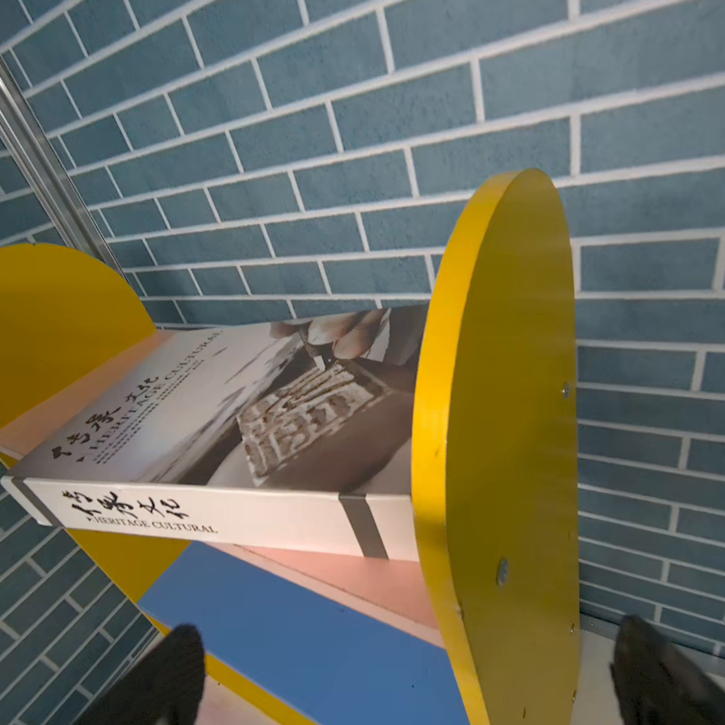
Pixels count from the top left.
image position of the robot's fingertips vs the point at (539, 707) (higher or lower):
higher
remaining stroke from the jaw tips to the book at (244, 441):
5.5 inches
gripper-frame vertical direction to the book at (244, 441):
down
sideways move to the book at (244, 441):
3.2 inches left
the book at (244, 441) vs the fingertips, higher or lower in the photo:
higher
